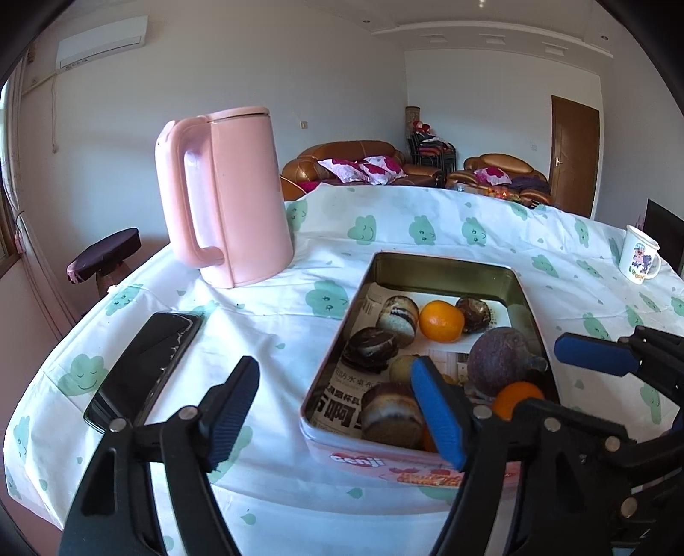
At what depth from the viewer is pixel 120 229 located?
4.997 feet

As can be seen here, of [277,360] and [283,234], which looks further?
[283,234]

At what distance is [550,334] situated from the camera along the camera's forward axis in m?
0.20

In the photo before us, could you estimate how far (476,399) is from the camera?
15.8cm

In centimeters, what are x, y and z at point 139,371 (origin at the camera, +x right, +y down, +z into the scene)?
(-18.0, 7.2, 18.4)

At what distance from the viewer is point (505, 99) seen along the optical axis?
8.520 ft

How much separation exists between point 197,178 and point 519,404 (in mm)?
324

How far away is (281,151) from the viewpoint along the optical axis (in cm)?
243.3

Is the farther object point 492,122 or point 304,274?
point 492,122

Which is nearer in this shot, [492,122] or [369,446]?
[369,446]

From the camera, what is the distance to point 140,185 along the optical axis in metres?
1.53

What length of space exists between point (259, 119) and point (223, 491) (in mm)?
343

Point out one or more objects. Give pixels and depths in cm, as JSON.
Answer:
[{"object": "kettle", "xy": [231, 193], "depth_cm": 26.0}, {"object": "cake", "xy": [390, 415], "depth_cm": 12.4}]

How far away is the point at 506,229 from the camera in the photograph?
38.2 cm

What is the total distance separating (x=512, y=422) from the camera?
66mm

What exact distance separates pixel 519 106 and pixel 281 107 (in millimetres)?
3586

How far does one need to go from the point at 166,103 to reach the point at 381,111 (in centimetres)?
310.0

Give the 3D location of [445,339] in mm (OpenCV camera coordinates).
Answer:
(90, 38, 196)
